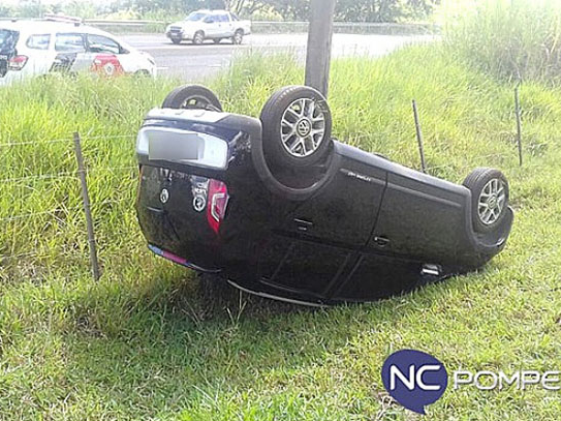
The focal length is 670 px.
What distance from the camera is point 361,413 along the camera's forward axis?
2.97 metres

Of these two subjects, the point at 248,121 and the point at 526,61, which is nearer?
the point at 248,121

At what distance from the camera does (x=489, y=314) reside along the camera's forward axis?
389 centimetres

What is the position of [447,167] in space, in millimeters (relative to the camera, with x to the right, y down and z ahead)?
(1856, -481, 7471)

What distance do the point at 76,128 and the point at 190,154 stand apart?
7.28 feet

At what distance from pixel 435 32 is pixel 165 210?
10.4 meters

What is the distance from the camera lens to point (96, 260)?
422cm

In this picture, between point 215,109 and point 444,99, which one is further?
point 444,99

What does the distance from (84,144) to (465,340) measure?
3150mm

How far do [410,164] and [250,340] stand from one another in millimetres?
3979

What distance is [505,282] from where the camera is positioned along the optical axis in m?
4.40

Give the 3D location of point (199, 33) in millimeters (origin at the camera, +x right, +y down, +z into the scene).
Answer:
(-2160, -4735, 18020)

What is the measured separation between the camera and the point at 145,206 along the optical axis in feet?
12.1

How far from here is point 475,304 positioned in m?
4.05

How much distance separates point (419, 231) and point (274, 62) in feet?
14.4

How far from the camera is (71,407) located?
121 inches

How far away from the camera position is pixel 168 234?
361 centimetres

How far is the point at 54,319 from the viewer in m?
3.68

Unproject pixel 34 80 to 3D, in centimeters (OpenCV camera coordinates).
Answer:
(-233, -123, 635)

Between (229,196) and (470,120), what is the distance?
6401 mm

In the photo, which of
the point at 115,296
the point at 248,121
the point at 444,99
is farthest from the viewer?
the point at 444,99

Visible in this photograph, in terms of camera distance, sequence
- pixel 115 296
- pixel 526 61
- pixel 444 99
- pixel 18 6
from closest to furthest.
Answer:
pixel 115 296
pixel 444 99
pixel 526 61
pixel 18 6
